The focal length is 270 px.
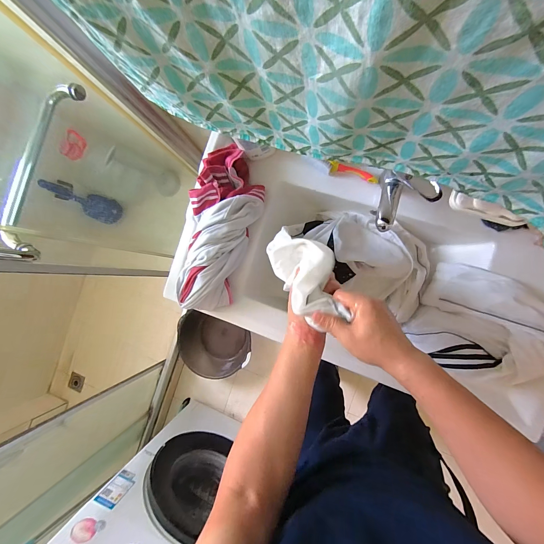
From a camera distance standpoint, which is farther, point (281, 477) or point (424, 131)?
point (281, 477)

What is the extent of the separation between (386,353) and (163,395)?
1.403m

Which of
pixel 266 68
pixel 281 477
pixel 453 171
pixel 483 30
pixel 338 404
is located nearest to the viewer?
pixel 483 30

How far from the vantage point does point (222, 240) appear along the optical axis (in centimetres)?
56.7

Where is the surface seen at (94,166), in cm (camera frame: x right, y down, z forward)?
(-83.1, -49.6, 127.0)

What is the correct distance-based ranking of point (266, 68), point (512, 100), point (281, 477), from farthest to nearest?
point (281, 477), point (266, 68), point (512, 100)

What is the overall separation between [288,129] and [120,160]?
50.70 inches

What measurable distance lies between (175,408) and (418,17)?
5.687 ft

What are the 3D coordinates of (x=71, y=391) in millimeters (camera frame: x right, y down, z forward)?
(-1148, 683, 1551)

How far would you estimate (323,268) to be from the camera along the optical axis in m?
0.418

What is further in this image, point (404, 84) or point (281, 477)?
point (281, 477)

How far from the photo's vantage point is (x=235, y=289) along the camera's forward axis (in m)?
0.626

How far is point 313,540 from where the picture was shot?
0.851 ft

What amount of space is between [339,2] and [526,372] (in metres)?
0.651

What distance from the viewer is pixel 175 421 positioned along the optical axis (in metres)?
1.209

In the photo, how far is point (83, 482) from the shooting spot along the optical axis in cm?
102.8

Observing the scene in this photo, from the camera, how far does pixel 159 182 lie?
1.470 metres

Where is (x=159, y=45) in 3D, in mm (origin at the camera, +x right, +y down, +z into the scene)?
(-105, -212, 254)

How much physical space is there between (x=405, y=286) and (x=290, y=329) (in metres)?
0.335

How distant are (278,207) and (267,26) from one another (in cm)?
45.8

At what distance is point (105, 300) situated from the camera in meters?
1.613

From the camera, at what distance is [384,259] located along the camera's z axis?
60.7cm

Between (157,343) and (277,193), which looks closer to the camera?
(277,193)
